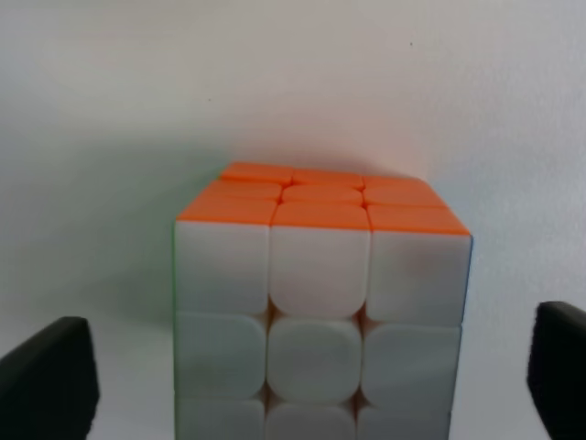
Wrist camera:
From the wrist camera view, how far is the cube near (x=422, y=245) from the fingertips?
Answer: 0.03 m
